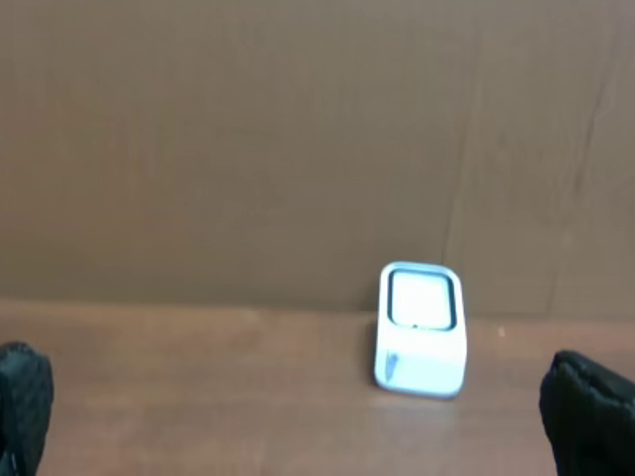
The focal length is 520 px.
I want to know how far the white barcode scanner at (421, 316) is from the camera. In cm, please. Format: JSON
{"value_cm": 53.9}

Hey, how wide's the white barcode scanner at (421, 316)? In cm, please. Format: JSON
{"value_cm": 8.8}

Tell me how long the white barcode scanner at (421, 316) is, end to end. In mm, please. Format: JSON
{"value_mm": 140}

